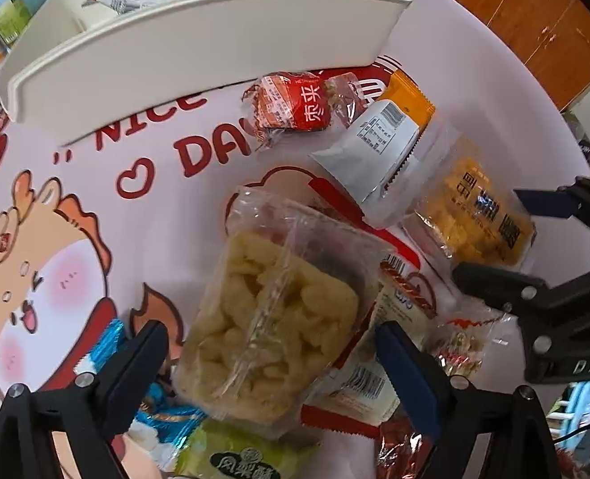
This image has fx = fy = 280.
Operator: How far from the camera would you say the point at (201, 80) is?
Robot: I'd say 165 mm.
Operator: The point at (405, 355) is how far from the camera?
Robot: The point at (405, 355) sits about 85 mm away.
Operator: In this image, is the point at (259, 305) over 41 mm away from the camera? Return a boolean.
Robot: True
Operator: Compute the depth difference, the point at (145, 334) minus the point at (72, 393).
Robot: The point at (145, 334) is 38 mm farther back.
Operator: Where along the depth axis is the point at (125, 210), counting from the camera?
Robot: Close to 148 mm.
